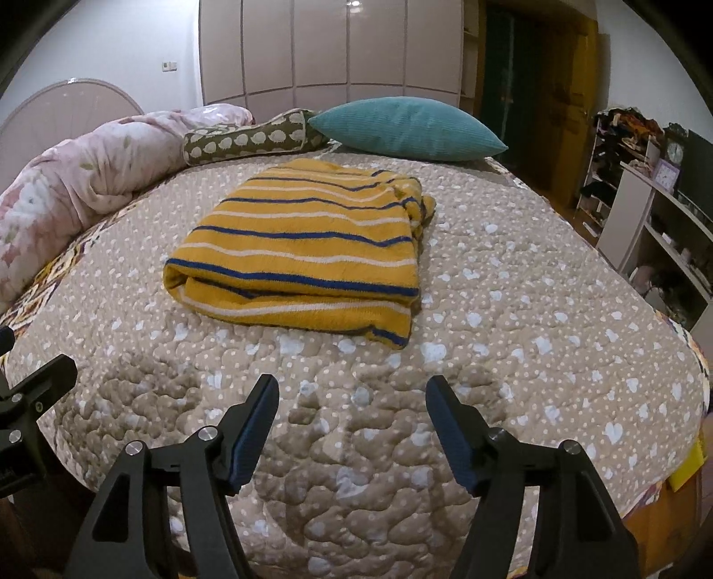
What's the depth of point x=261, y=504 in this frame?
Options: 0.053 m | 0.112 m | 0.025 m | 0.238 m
0.112 m
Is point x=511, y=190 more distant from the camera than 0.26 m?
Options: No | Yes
Yes
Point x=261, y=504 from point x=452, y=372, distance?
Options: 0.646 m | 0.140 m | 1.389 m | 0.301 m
0.140 m
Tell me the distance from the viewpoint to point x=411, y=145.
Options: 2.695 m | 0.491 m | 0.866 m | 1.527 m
0.491 m
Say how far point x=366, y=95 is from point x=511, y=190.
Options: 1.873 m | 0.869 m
1.873 m
